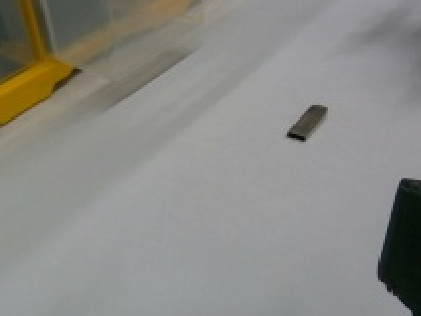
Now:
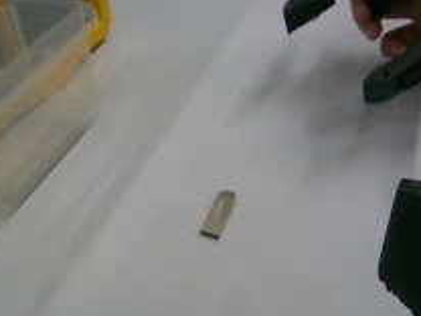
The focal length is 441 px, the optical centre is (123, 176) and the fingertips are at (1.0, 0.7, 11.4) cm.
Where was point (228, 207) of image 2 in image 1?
[318, 117]
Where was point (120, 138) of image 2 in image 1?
[220, 62]
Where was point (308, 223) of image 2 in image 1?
[400, 139]
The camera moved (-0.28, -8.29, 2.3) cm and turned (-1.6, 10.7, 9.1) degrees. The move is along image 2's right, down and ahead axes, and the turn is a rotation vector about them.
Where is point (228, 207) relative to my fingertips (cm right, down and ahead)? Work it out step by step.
Match in image 1: (318, 117)
Lens distortion: small
Corrected for the turn = (318, 117) rotated by (1.6, -10.7, -9.1) degrees = (215, 86)
Parallax in y = 86 − 207 = -121 px
Pixels from centre = 86 − 176 = -90 px
Depth = (focal length × move down − pixels from centre × move ahead) ÷ parallax = (441 × (-8.29) − (-90) × 2.3) ÷ (-121) = (-3655.89 − (-207)) ÷ (-121) = -3448.89 ÷ (-121) = 28.5 cm
Right of the camera = (x − centre x) × depth ÷ focal length = (228 − 123) × 28.5 ÷ 441 = 6.8 cm
Down from the camera = (y − centre y) × depth ÷ focal length = (207 − 176) × 28.5 ÷ 441 = 2.0 cm
From the fingertips = (right, down, depth) − fingertips = (6.8, 2.0, 28.5) − (1.0, 0.7, 11.4) = (5.8, 1.3, 17.1) cm
Between the fingers? no
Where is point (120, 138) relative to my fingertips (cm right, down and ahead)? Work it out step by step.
Match in image 1: (220, 62)
Lens distortion: small
Corrected for the turn = (220, 62) rotated by (1.6, -10.7, -9.1) degrees = (117, 44)
Parallax in y = 44 − 138 = -94 px
Pixels from centre = 44 − 176 = -132 px
Depth = (focal length × move down − pixels from centre × move ahead) ÷ parallax = (441 × (-8.29) − (-132) × 2.3) ÷ (-94) = (-3655.89 − (-303.6)) ÷ (-94) = -3352.29 ÷ (-94) = 35.7 cm
Right of the camera = (x − centre x) × depth ÷ focal length = (120 − 123) × 35.7 ÷ 441 = -0.2 cm
Down from the camera = (y − centre y) × depth ÷ focal length = (138 − 176) × 35.7 ÷ 441 = -3.1 cm
From the fingertips = (right, down, depth) − fingertips = (-0.2, -3.1, 35.7) − (1.0, 0.7, 11.4) = (-1.2, -3.8, 24.3) cm
Between the fingers? no
